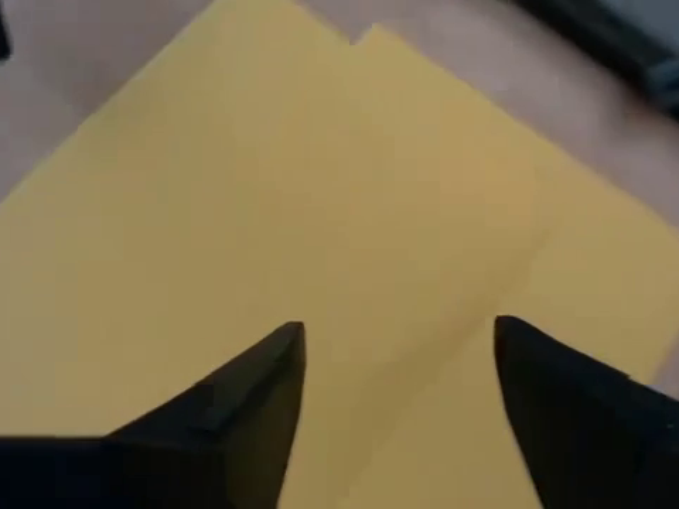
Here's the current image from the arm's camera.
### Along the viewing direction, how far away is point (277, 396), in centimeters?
7.5 cm

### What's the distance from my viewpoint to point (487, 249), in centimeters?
22.9 cm

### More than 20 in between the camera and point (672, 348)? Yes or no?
no

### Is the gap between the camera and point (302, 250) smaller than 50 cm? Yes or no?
yes

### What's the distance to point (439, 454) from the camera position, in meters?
0.209 m

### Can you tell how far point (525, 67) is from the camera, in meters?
0.251 m

